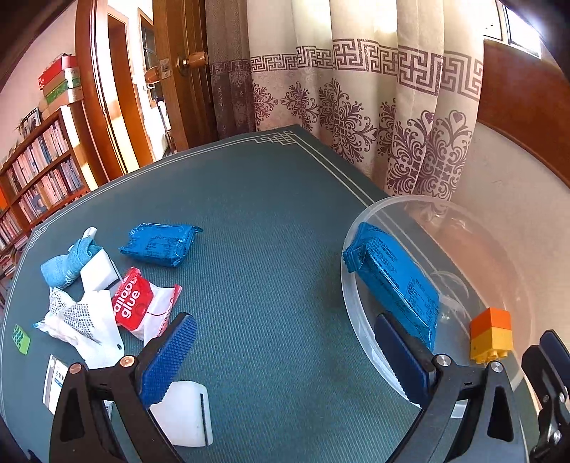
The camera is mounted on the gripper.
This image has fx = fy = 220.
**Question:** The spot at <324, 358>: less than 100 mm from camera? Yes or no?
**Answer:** no

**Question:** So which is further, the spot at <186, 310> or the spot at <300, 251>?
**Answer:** the spot at <300, 251>

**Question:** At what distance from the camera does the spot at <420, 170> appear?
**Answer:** about 217 mm

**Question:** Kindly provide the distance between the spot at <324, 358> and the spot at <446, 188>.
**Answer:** about 230 mm

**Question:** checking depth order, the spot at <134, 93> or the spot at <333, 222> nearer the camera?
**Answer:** the spot at <333, 222>

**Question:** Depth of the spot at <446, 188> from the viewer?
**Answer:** about 203 mm

